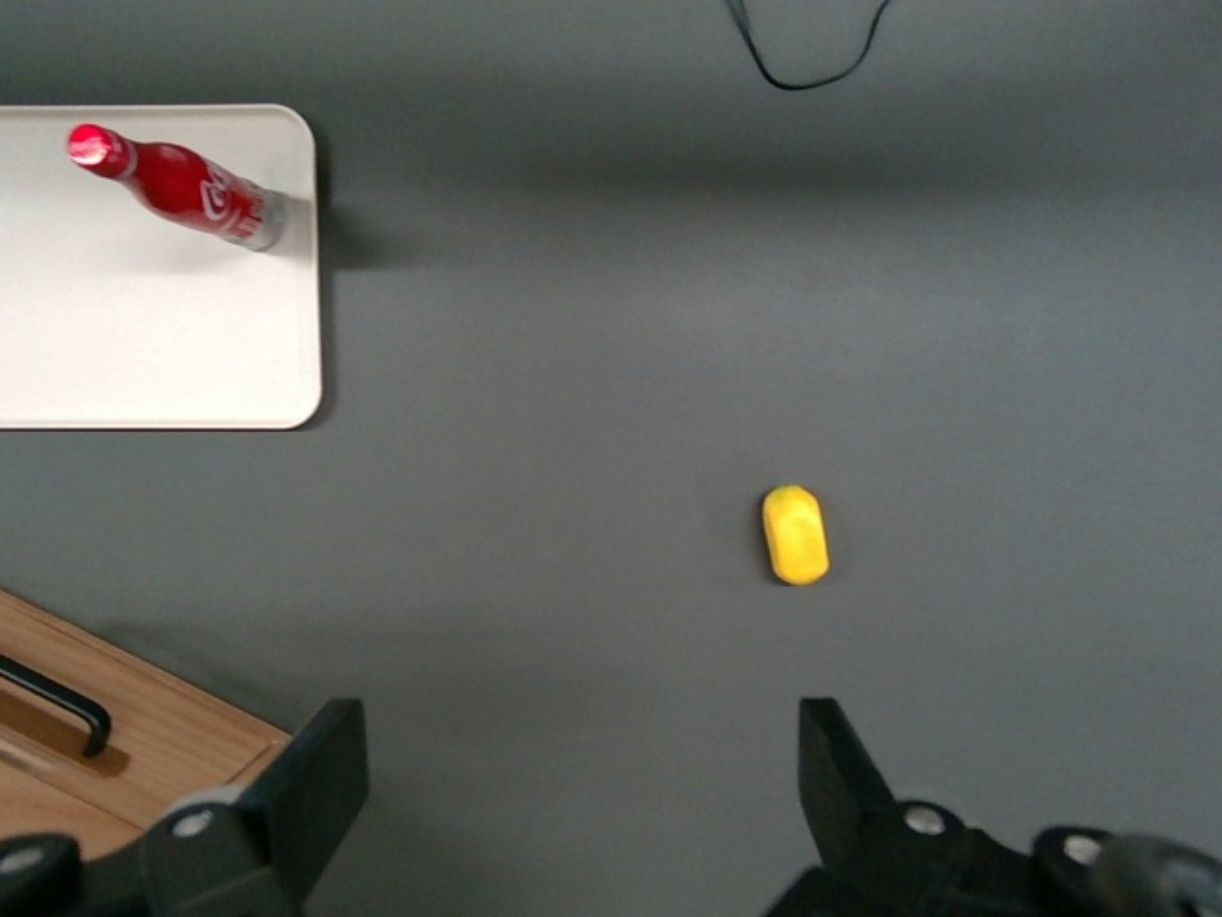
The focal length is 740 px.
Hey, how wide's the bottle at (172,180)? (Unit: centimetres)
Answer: 4.9
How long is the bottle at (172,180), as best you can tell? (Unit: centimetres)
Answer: 17.1
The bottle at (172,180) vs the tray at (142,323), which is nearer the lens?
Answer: bottle
